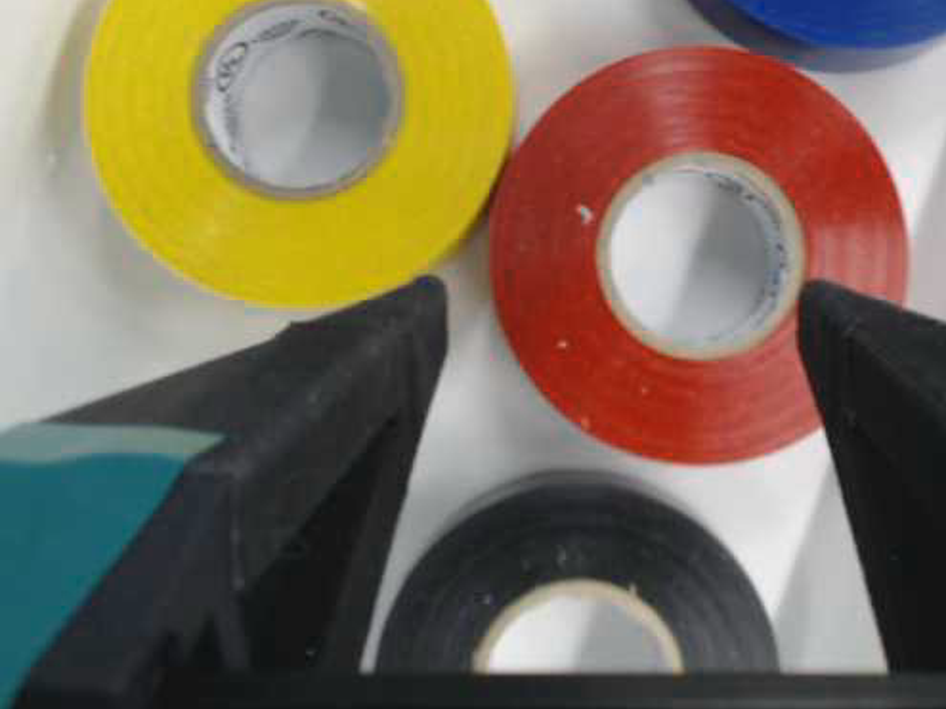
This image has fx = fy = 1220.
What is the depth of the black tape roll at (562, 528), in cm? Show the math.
True span ≈ 5.7 cm
Edges: (411, 573), (744, 573)
Apparent span = 744 − 411 = 333 px
Depth = focal length × true span / apparent span = 1220 × 5.7 / 333 = 20.9 cm
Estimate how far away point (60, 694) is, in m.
0.083
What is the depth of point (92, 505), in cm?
8.9
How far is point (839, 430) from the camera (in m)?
0.152
